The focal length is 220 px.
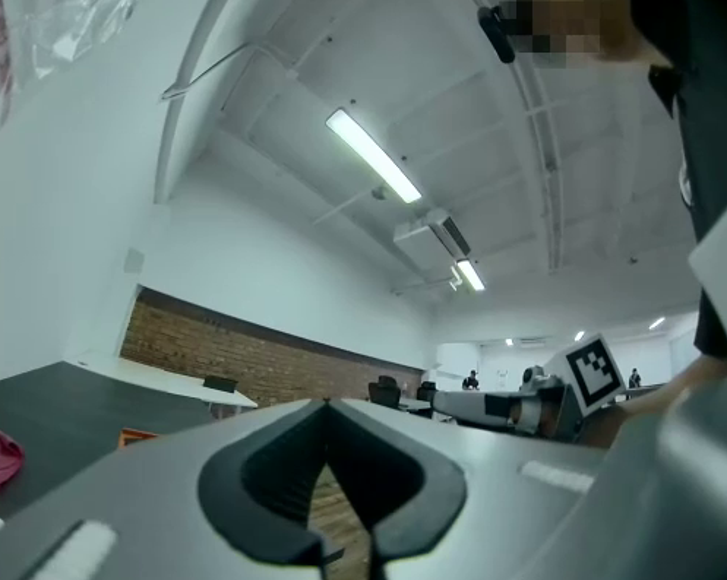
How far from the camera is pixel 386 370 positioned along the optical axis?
3.75 meters

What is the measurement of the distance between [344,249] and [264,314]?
160.3 centimetres

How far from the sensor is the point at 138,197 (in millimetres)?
880

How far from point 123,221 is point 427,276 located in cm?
425.4

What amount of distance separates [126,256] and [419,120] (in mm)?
2806

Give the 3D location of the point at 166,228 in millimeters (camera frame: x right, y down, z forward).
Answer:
(-1694, -559, 1428)

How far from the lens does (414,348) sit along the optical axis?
436.1 cm

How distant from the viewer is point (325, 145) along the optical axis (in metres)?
2.01

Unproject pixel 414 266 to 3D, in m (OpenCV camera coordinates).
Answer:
(0.903, -0.410, 3.908)

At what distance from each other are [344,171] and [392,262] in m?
1.80

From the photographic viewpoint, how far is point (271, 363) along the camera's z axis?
2193 mm

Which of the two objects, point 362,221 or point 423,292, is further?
point 423,292

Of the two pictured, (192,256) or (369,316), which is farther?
(369,316)

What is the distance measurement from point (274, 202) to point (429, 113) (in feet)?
6.31

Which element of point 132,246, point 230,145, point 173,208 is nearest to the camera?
point 132,246

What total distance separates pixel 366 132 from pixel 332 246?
5.638 feet

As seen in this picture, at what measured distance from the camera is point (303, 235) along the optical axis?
2.68 metres

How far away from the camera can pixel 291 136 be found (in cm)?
189.8

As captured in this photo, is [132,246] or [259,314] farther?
[259,314]

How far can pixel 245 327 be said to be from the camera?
203.4cm

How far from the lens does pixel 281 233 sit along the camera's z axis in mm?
2425

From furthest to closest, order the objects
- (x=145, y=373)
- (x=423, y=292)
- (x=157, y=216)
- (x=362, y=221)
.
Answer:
(x=423, y=292)
(x=362, y=221)
(x=157, y=216)
(x=145, y=373)

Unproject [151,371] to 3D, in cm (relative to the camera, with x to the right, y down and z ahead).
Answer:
(-144.3, 58.2, 105.0)
